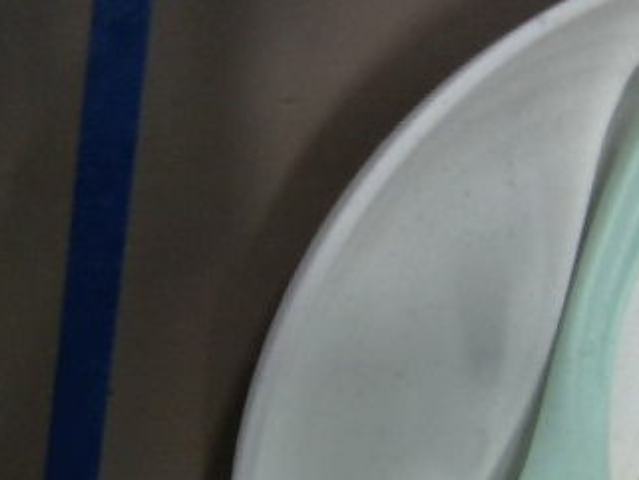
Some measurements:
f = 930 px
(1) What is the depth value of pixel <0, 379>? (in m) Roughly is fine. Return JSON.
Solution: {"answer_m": 0.16}
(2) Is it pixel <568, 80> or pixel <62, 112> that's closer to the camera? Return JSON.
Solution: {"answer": "pixel <62, 112>"}
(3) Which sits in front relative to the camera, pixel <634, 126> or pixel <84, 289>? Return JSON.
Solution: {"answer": "pixel <84, 289>"}
